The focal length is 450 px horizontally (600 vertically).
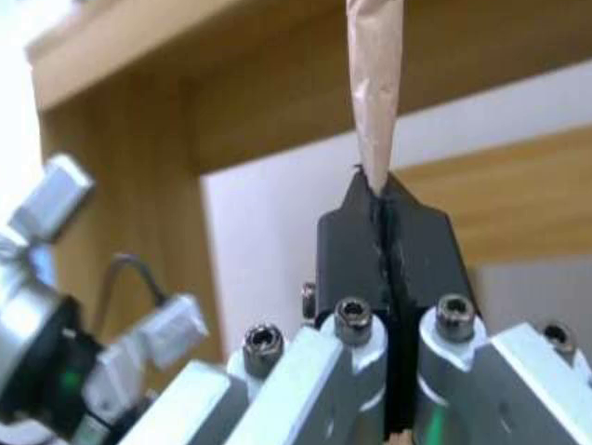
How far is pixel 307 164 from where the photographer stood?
1.29m

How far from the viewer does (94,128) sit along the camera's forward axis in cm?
96.5

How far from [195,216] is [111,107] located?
10.73 inches

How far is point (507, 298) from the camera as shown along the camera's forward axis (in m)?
1.04

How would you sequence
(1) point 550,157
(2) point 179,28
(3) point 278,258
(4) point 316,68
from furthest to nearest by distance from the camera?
1. (3) point 278,258
2. (4) point 316,68
3. (2) point 179,28
4. (1) point 550,157

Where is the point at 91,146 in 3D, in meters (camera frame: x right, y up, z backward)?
(-0.418, 0.118, -0.962)

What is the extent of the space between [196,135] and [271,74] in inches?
10.12

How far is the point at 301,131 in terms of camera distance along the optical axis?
37.62 inches

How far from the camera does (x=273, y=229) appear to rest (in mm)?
1382

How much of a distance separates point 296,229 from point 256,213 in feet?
0.51

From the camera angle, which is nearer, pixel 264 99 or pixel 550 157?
pixel 550 157

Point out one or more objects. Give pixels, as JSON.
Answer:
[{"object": "stick", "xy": [375, 6]}]

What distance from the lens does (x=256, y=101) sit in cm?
101.4

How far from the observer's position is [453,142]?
42.76 inches

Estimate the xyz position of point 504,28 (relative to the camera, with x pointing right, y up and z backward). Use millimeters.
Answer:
(330, 231, -683)

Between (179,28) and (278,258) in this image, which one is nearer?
(179,28)

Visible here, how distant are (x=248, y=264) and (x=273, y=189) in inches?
8.28

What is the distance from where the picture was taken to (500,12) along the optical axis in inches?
26.73
